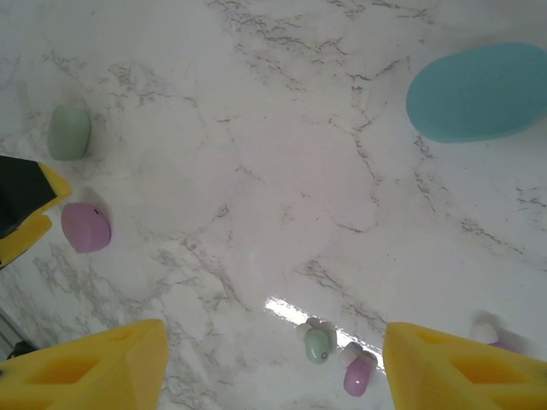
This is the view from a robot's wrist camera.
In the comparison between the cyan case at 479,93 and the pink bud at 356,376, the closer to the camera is the cyan case.
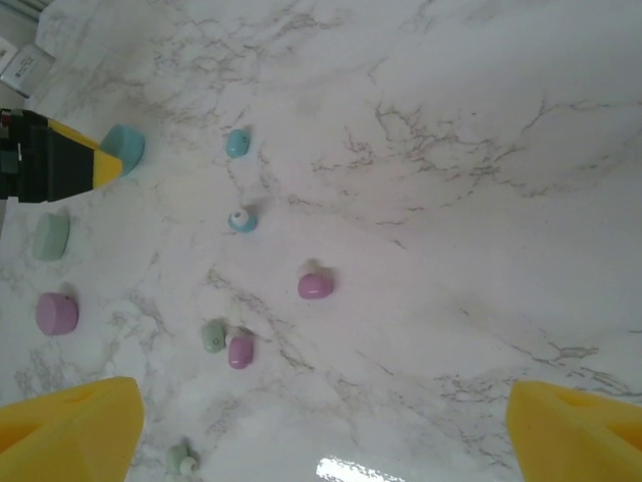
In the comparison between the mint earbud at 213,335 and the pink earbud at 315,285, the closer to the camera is the pink earbud.
